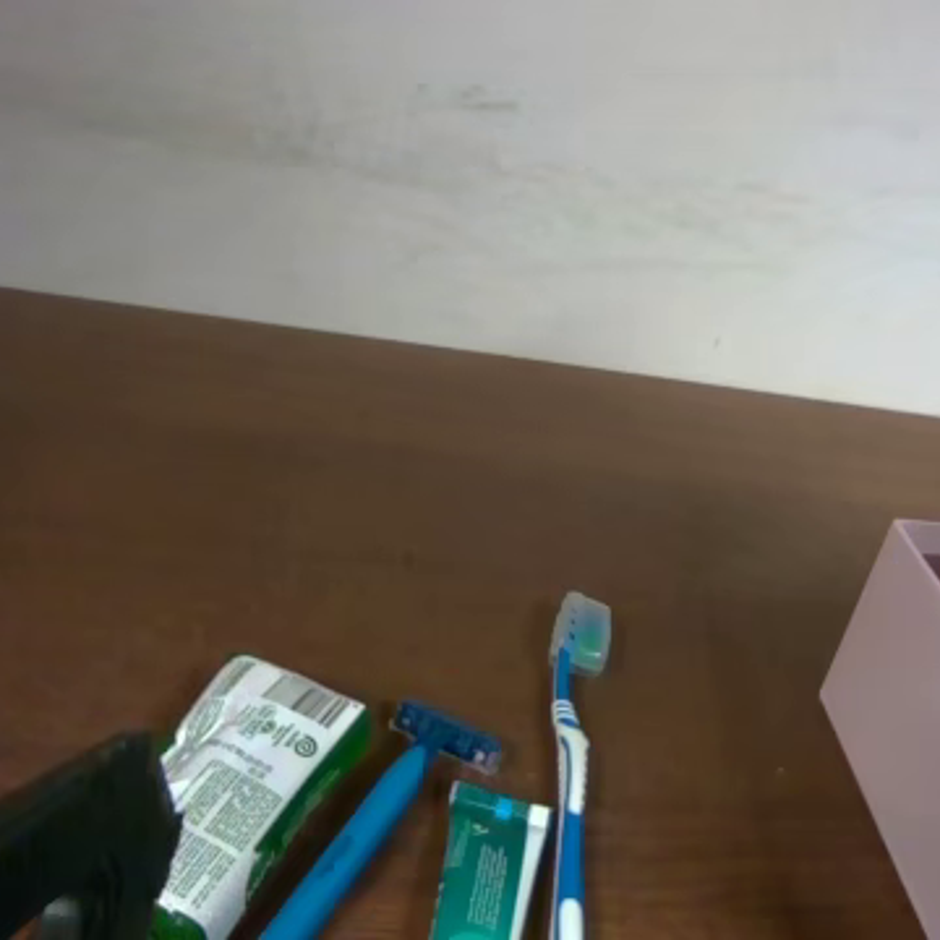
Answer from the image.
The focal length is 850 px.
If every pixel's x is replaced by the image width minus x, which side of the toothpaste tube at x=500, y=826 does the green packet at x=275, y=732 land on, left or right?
right
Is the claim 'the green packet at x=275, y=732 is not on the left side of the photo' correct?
no
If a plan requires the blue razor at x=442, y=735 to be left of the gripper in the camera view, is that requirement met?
yes
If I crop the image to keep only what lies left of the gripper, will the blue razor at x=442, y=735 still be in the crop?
yes
